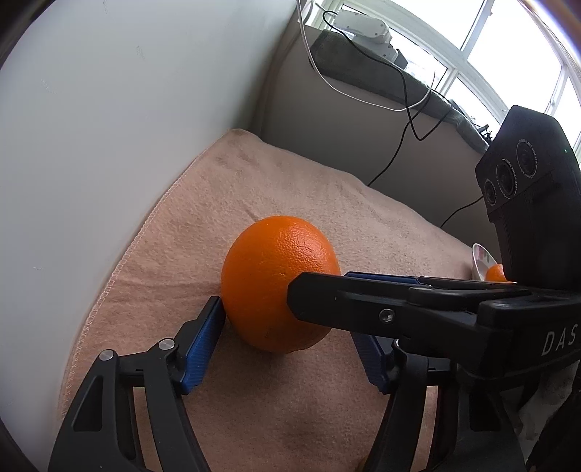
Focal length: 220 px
Along the viewing direction, how far away is the spot at column 155, row 247?
around 12.6 centimeters

If I drew a straight line from the spot at column 273, row 141 to the spot at column 278, row 366, how long would it be?
around 40.0 centimeters

5.3 centimeters: is the spot at column 104, row 174 farther than that from the camera? Answer yes or no.
yes

Is the spot at column 273, row 141 farther from the camera than the spot at column 360, row 68? Answer yes or no.
yes

Camera distance of the spot at column 163, row 322?
around 10.3 centimeters

